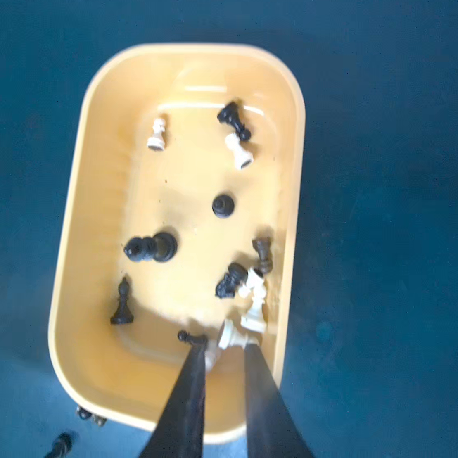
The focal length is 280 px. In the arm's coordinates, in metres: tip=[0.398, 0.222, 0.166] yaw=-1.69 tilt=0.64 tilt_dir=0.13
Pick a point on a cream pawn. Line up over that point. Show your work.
Cream pawn: pixel (232, 335)
Where the gripper would land: (245, 298)
Error right in the picture ≈ -0.011 m
Error up in the picture ≈ -0.026 m
Picture right, in the arm's axes = (cos(yaw), sin(yaw)) = (cos(-1.69), sin(-1.69)) = (-0.119, -0.993)
Picture up, in the arm's axes = (-sin(yaw), cos(yaw)) = (0.993, -0.119)
Move = error right × picture right + error up × picture up = -0.011 × (-0.119, -0.993) + (-0.026) × (0.993, -0.119) = (-0.025, 0.014) m
New position = tip + move = (0.398, 0.222) + (-0.025, 0.014) = (0.373, 0.236) m
Distance to move = √((-0.025)² + 0.014²) = 0.029 m
Lined up already (within 0.02 m)? 0.029 ≥ 0.02, so no
